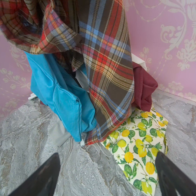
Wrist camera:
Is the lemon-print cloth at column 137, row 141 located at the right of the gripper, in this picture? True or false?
True
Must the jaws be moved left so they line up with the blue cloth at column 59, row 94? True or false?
True
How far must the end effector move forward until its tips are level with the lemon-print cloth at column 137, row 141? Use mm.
148 mm in the pointing direction.
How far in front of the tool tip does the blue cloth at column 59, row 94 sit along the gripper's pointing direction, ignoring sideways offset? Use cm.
The blue cloth at column 59, row 94: 14.4 cm.
